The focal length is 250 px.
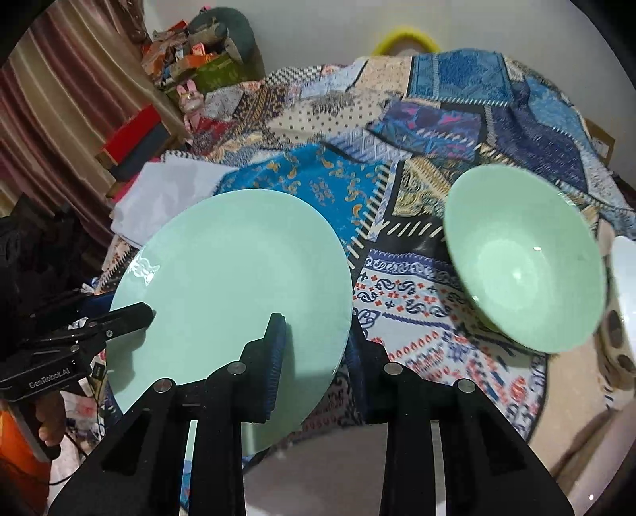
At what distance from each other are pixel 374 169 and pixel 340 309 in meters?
0.18

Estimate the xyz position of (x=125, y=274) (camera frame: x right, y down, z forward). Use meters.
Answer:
(-0.154, 0.009, 0.162)

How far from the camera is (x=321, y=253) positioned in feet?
0.44

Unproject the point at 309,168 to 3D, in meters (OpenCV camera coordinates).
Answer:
(-0.002, -0.108, 0.265)

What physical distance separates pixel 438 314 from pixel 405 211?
0.333ft

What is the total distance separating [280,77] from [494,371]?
962 millimetres

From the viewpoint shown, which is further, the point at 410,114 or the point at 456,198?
the point at 410,114

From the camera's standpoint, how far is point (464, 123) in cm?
25.1

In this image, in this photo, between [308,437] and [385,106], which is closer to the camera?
[308,437]

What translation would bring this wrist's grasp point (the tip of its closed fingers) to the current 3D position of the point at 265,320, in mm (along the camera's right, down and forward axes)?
(-27, -4, 6)

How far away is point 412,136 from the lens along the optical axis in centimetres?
26.3

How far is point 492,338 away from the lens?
0.12m

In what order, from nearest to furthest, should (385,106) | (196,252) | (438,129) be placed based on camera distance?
(196,252) → (438,129) → (385,106)

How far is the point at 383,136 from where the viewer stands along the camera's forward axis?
0.27 m

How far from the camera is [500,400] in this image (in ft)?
0.33

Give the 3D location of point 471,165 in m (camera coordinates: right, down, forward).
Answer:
(0.169, -0.104, 0.204)

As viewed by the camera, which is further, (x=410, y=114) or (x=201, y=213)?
(x=410, y=114)

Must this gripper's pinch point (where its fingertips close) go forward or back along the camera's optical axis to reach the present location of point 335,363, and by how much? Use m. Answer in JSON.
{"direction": "back", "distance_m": 0.030}

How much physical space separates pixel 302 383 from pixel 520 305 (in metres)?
0.16

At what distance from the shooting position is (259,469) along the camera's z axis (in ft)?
0.42

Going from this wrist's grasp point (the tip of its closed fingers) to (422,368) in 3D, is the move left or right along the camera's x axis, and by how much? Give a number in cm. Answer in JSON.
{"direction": "right", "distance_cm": 6.7}

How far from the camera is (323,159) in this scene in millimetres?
265

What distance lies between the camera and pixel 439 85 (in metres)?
0.40

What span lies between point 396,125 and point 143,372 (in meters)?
0.37

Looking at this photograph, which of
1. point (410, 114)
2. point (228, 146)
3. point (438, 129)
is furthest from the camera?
point (228, 146)

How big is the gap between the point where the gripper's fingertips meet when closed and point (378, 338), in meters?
0.05

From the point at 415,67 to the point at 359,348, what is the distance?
0.69m
